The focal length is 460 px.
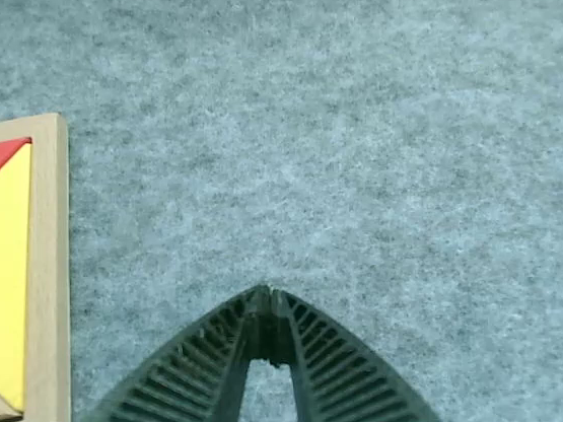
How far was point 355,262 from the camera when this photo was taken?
0.157 metres

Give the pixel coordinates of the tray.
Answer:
(50, 272)

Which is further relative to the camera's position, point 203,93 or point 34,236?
point 203,93

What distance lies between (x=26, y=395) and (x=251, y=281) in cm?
7.6

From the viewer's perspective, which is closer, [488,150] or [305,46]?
[488,150]

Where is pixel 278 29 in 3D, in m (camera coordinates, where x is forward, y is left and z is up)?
(0.198, 0.001, 0.078)

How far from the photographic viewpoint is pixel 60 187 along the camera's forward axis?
172mm

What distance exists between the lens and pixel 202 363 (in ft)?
0.317

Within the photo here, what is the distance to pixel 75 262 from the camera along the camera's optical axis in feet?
0.549

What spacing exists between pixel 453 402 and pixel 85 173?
15.4cm

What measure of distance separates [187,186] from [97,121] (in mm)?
50

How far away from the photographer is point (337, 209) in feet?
0.540

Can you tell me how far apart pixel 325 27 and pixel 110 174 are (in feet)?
0.353

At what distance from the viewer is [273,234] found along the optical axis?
16.3 centimetres

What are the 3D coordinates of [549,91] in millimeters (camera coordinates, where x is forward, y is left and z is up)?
(175, -104, 46)

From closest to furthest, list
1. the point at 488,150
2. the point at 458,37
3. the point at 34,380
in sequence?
the point at 34,380
the point at 488,150
the point at 458,37

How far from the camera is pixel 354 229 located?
161 millimetres

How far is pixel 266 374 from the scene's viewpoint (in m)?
0.147
